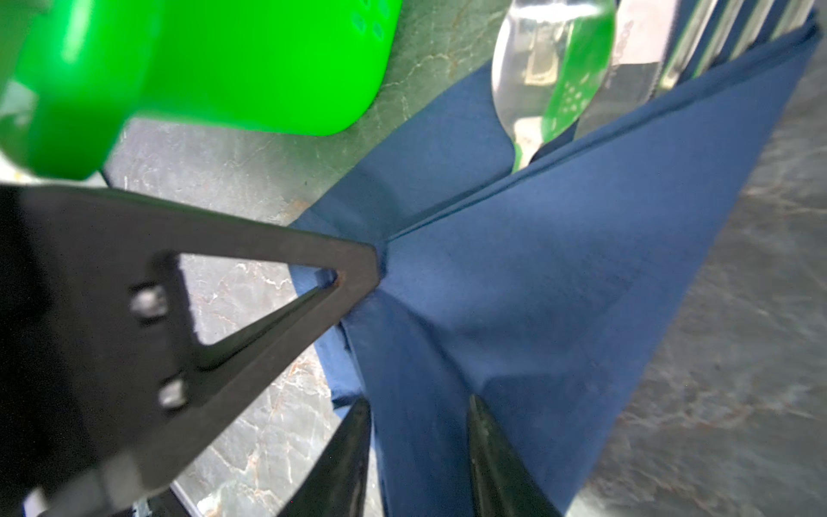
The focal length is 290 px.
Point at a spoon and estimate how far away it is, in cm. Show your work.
Pixel: (552, 51)
Endpoints: (492, 86), (599, 86)
Size in the image = 599 - 492 = 107 px
Physical size ≈ 3.4 cm
Distance = focal length * physical size / size in the image = 290 * 3.4 / 107 = 9.2 cm
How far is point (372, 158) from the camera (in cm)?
13.1
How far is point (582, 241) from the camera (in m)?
0.09
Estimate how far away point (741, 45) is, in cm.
7.6
